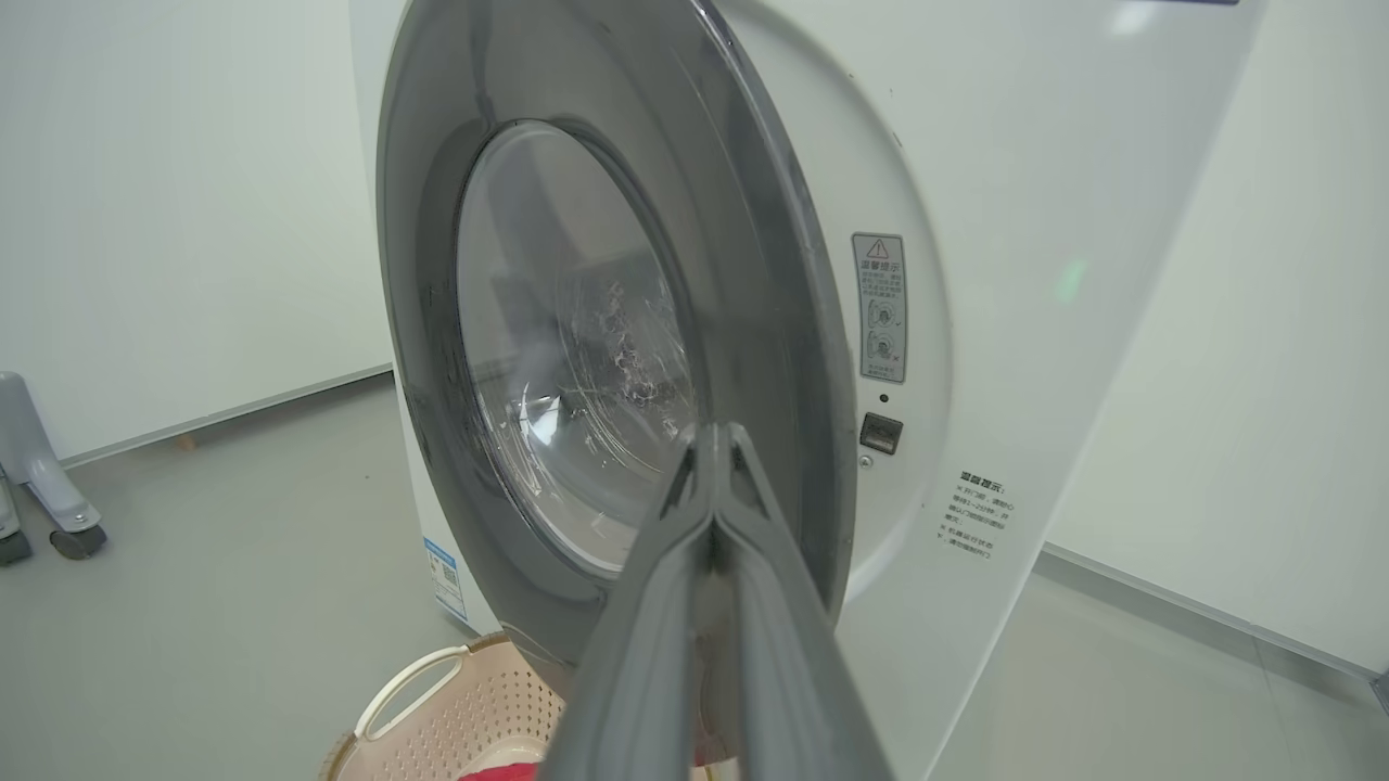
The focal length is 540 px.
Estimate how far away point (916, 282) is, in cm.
22.9
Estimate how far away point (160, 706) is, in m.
0.506
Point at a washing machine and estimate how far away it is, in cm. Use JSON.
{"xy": [793, 218], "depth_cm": 16.0}
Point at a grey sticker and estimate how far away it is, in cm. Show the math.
Position in the image: (880, 261)
Endpoints: (877, 234), (887, 381)
Size in pixels = sqrt((887 - 877)**2 + (381 - 234)**2) = 147 px
True size ~ 6.8 cm
Depth = focal length * true size / size in pixels = 540 * 6.8 / 147 = 25.0 cm
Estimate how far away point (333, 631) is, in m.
0.615
